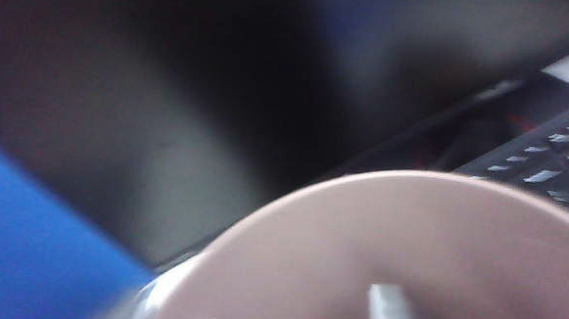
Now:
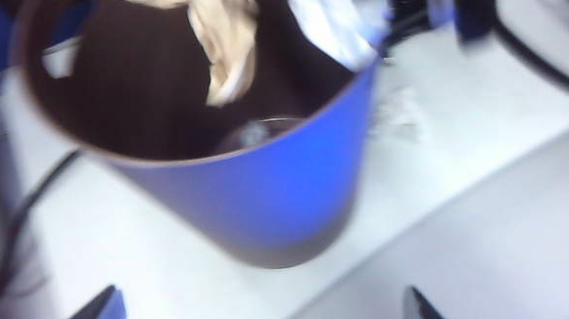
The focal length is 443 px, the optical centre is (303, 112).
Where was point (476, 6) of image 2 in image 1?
moved
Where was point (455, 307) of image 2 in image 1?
out of view
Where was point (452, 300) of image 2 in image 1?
out of view
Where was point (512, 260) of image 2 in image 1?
out of view
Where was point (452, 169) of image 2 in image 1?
out of view
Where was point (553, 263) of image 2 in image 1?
out of view
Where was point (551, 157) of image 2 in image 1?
out of view
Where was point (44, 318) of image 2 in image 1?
out of view
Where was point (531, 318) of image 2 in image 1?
out of view
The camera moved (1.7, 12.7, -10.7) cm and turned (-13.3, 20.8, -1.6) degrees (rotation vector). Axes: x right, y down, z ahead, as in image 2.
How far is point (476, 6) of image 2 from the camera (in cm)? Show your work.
Match in image 1: it moved, so can't triangulate
Depth by eye ≈ 11.5 cm
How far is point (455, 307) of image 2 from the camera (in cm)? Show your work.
Match in image 1: out of view, so can't triangulate
Depth by eye ≈ 42.0 cm
